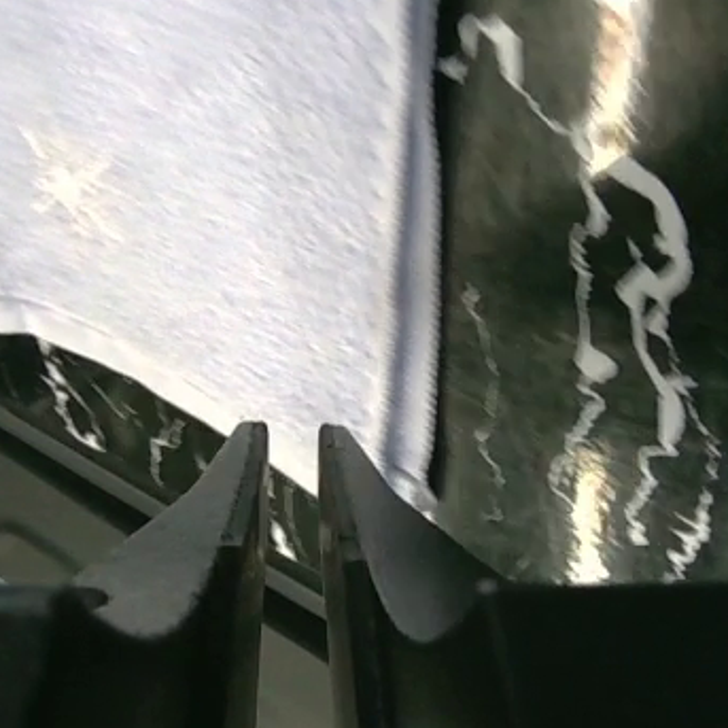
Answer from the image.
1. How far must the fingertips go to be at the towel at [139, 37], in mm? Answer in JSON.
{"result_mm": 107}
